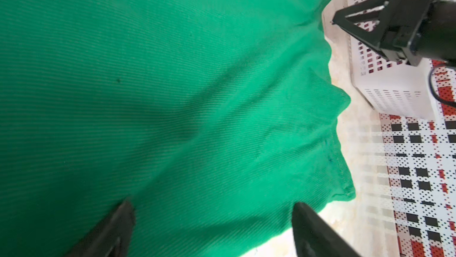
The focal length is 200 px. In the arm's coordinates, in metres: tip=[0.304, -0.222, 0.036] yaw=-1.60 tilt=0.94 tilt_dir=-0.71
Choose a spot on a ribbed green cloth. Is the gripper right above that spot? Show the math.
Ribbed green cloth: at (126, 52)
Going straight down, the gripper lands at: (176, 204)
Gap right in the image ≈ -0.035 m
Gap up in the image ≈ 0.076 m
Image right, in the arm's axes = (cos(yaw), sin(yaw)) = (cos(-1.60), sin(-1.60)) = (-0.029, -1.000)
Image up, in the arm's axes = (-sin(yaw), cos(yaw)) = (1.000, -0.029)
Move = gap right · image right + gap up · image up = -0.035 · (-0.029, -1.000) + 0.076 · (1.000, -0.029) = (0.077, 0.033) m
Target = tip + move = (0.304, -0.222) + (0.077, 0.033) = (0.381, -0.189) m
Length of the move = √(0.077² + 0.033²) = 0.084 m
Lined up (within 0.02 m)? 0.084 ≥ 0.02, so no
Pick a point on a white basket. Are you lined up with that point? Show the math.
White basket: at (392, 83)
Going straight down, the gripper lands at: (176, 204)
Gap right in the image ≈ 0.389 m
Gap up in the image ≈ 0.130 m
Image right, in the arm's axes = (cos(yaw), sin(yaw)) = (cos(-1.60), sin(-1.60)) = (-0.029, -1.000)
Image up, in the arm's axes = (-sin(yaw), cos(yaw)) = (1.000, -0.029)
Move = gap right · image right + gap up · image up = 0.389 · (-0.029, -1.000) + 0.130 · (1.000, -0.029) = (0.119, -0.393) m
Target = tip + move = (0.304, -0.222) + (0.119, -0.393) = (0.423, -0.615) m
Length of the move = √(0.119² + (-0.393)²) = 0.411 m
Lined up (within 0.02 m)? 0.411 ≥ 0.02, so no
